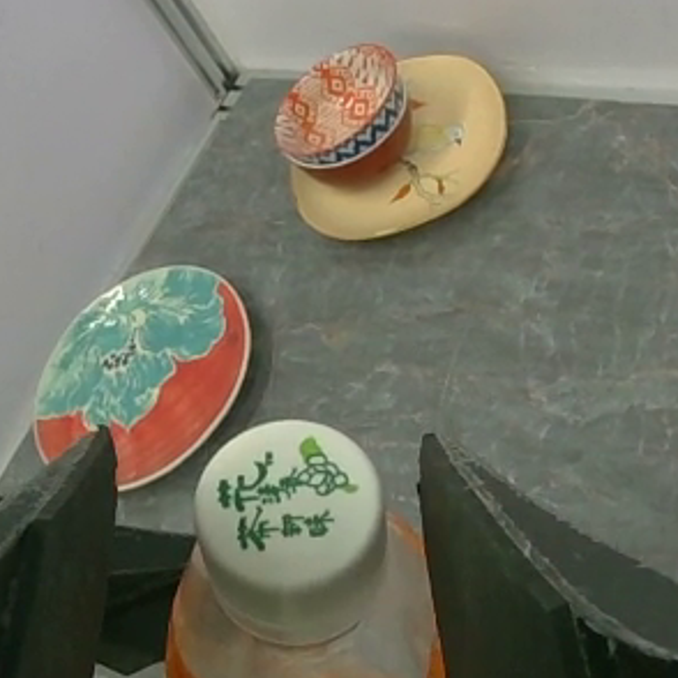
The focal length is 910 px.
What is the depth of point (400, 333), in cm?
70.4
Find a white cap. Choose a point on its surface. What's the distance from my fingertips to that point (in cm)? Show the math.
Where the fingertips would meet: at (267, 455), depth ≈ 14.9 cm
White cap: at (291, 513), depth ≈ 14.4 cm
Ahead = object depth − fingertip depth = 14.4 − 14.9 = -0.5 cm
Right of the fingertips ≈ 0.4 cm
Down from the fingertips ≈ 0.9 cm
Straight-line distance = √(ahead² + right² + down²) = √((-0.5)² + 0.4² + 0.9²) = 1.1 cm
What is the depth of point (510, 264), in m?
0.69
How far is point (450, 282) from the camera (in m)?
0.71
